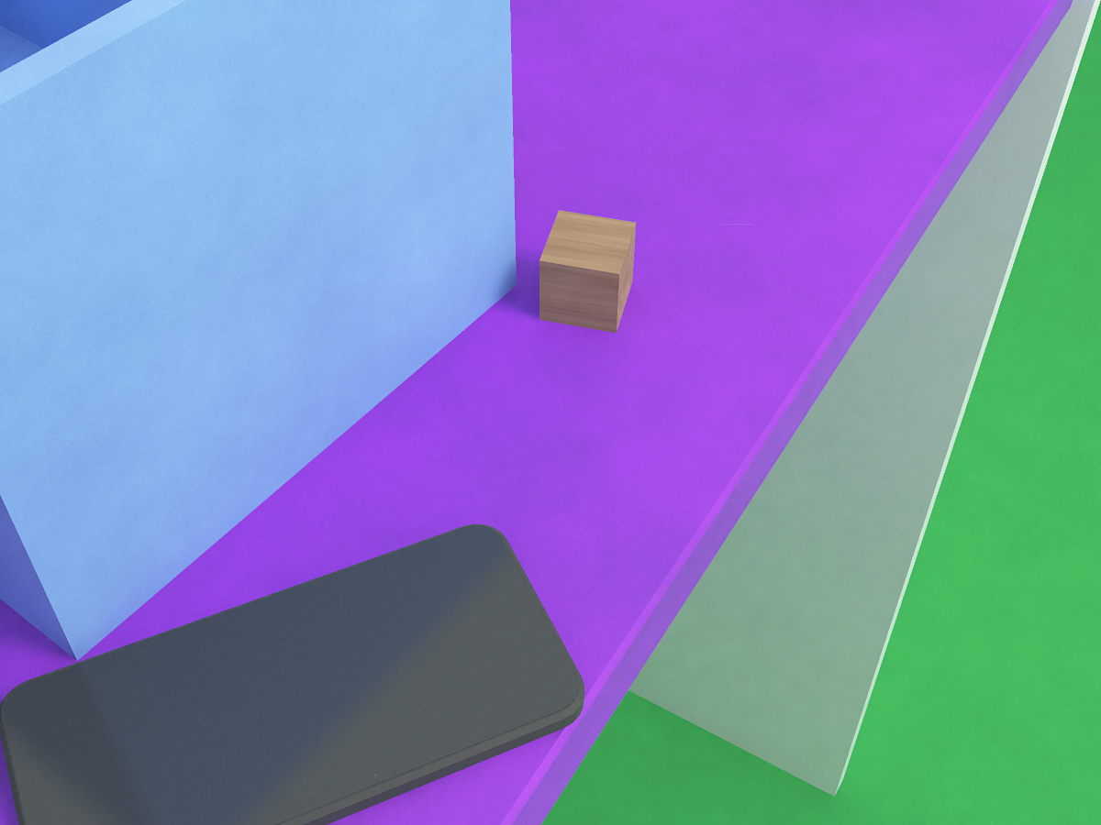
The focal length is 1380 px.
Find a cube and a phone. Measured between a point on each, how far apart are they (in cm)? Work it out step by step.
Cube: at (586, 270), depth ≈ 46.6 cm
Phone: at (300, 698), depth ≈ 37.6 cm
Offset across the image ≈ 14.9 cm
Depth offset = 46.6 - 37.6 = 9.0 cm
Total distance = √(offset across the image² + depth offset²) = √(14.9² + 9.0²) = 17.4 cm
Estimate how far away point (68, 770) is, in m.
0.36
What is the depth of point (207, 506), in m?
0.41
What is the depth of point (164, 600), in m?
0.41
